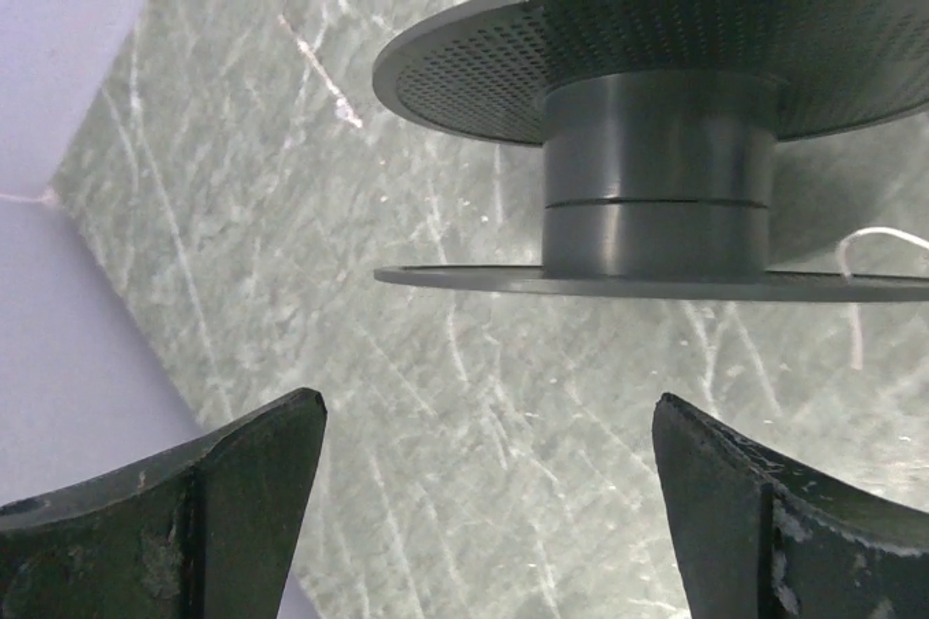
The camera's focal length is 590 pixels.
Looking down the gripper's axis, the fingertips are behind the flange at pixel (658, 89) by 3 in.
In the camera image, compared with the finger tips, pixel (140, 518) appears lower.
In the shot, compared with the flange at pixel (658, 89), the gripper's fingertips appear lower.
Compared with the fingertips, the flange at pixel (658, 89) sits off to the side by 2 in right.
